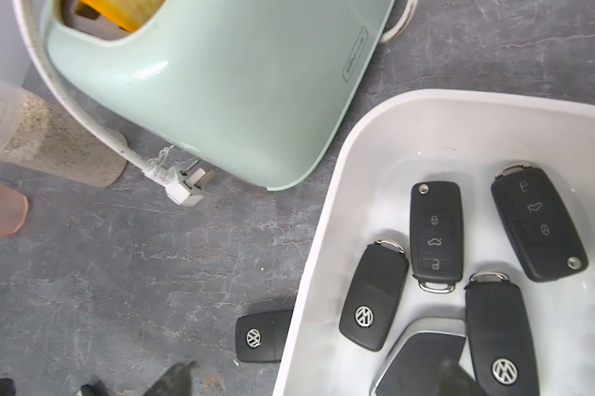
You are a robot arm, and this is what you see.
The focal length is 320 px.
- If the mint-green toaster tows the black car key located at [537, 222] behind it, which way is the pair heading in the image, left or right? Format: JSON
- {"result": "left"}
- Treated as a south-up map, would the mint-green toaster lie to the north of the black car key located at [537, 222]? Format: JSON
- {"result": "no"}
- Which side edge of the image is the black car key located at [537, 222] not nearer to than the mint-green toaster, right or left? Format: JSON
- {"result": "left"}
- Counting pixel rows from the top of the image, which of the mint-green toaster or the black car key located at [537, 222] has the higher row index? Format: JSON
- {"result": "the black car key"}
